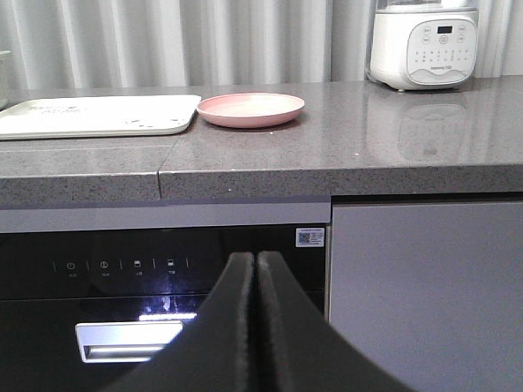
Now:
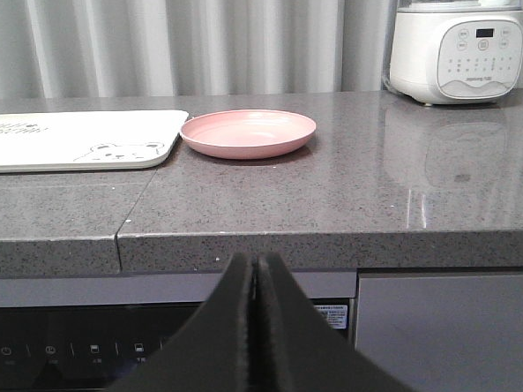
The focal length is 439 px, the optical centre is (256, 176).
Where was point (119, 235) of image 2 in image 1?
[160, 172]
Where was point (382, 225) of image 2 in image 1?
[347, 164]
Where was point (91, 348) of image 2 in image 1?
[134, 263]
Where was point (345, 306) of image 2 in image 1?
[322, 229]
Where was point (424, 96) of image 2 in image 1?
[397, 83]
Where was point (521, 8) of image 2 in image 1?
[476, 9]
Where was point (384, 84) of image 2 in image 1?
[366, 75]
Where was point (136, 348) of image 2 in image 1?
[168, 263]
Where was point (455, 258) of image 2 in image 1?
[400, 187]
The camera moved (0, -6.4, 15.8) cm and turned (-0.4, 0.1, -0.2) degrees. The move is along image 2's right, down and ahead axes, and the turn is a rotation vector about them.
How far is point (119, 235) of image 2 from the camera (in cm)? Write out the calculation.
In image 1: (160, 172)
Lens distortion: small
Without the rotation = (160, 172) rotated by (0.4, -0.1, 0.2) degrees = (159, 169)
Shift in y = 169 - 235 = -66 px
Pixels from centre = 169 - 176 = -7 px
Depth = (focal length · move down - pixels from centre · move ahead) / shift = (439 · (-6.4) - (-7) · 15.8) / (-66) = (-2809.6 - (-110.6)) / (-66) = -2699 / (-66) = 40.9 cm
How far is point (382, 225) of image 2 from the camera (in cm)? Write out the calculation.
In image 1: (347, 164)
Lens distortion: small
Without the rotation = (347, 164) rotated by (0.4, -0.1, 0.2) degrees = (346, 161)
Shift in y = 161 - 225 = -64 px
Pixels from centre = 161 - 176 = -15 px
Depth = (focal length · move down - pixels from centre · move ahead) / shift = (439 · (-6.4) - (-15) · 15.8) / (-64) = (-2809.6 - (-237)) / (-64) = -2572.6 / (-64) = 40.2 cm
